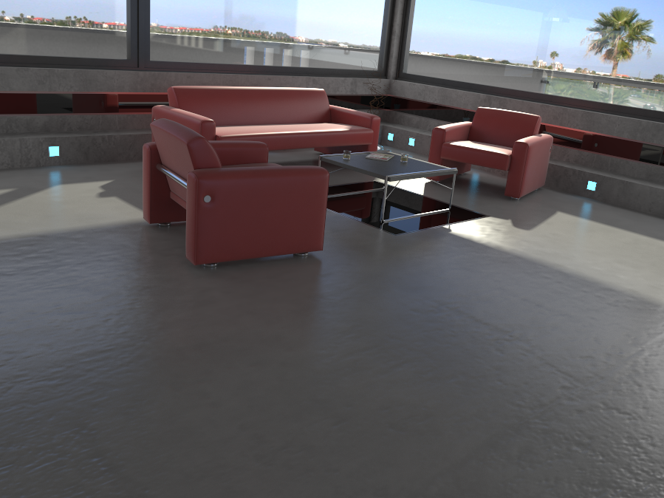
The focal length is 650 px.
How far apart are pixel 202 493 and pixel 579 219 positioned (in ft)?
18.1

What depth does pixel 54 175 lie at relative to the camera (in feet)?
21.5

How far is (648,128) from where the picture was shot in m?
7.60

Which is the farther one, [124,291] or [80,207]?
[80,207]

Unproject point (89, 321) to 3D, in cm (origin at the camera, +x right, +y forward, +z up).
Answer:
(-133, 361, -39)

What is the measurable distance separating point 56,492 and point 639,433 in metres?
2.49

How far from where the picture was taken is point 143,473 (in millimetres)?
2460

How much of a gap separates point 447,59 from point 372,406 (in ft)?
25.5

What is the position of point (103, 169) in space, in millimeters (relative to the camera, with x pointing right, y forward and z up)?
(-2431, 6979, 844)

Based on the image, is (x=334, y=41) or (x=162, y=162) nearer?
(x=162, y=162)

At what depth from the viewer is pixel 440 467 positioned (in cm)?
265

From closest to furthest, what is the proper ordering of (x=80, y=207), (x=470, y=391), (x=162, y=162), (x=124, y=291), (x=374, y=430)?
(x=374, y=430) → (x=470, y=391) → (x=124, y=291) → (x=162, y=162) → (x=80, y=207)

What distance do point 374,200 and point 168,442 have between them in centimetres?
445

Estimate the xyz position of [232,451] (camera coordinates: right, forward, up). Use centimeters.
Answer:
(-40, 263, -81)

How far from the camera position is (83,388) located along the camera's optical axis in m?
2.97

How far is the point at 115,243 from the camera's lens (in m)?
4.83

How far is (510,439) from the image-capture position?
2879 millimetres

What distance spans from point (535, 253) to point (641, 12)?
13.2 feet

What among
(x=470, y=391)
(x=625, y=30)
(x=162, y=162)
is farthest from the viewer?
(x=625, y=30)

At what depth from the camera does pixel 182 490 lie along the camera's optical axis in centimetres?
239

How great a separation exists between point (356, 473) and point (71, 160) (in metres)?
5.65

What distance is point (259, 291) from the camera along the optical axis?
13.8ft

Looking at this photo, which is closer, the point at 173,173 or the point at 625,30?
the point at 173,173
